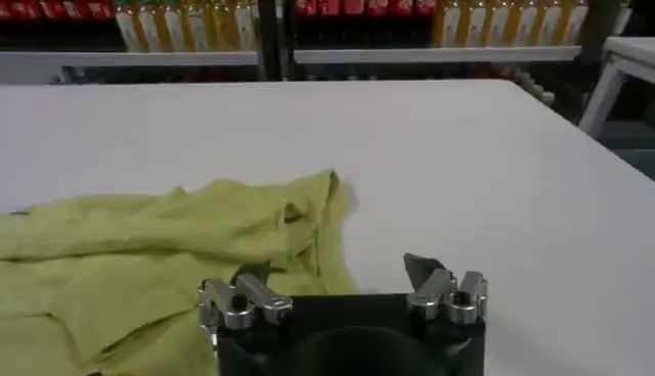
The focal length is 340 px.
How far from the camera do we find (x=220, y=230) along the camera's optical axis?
10.71 inches

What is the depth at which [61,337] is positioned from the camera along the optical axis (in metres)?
0.212

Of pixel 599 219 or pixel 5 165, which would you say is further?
pixel 5 165

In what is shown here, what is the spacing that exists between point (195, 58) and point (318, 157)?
843 millimetres

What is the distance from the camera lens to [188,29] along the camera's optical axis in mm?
1027

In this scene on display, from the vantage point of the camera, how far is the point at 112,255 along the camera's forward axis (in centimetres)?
27.0

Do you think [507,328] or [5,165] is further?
[5,165]

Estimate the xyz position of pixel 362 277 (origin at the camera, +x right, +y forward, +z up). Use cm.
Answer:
(2.3, 25.6, -6.2)

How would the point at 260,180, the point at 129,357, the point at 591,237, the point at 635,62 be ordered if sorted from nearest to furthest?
1. the point at 129,357
2. the point at 591,237
3. the point at 260,180
4. the point at 635,62

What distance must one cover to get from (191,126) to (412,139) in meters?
0.302

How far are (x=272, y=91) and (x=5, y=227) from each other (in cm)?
39.8

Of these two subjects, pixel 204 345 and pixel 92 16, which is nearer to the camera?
pixel 204 345

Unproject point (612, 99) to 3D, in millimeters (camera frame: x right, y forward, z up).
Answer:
(778, 928, 263)

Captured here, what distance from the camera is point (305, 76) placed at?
3.686 feet

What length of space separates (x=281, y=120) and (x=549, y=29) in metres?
0.970

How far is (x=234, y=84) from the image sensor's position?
0.611 metres

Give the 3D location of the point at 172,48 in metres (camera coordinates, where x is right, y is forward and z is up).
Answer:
(-0.499, 1.055, 0.458)

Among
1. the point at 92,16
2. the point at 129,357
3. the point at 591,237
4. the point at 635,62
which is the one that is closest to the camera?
the point at 129,357

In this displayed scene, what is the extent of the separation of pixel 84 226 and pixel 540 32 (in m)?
1.224

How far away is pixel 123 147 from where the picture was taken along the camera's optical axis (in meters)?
0.421

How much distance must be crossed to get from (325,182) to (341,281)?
11.0 centimetres

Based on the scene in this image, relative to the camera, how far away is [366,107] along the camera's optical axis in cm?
52.1

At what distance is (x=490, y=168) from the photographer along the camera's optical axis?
15.02 inches
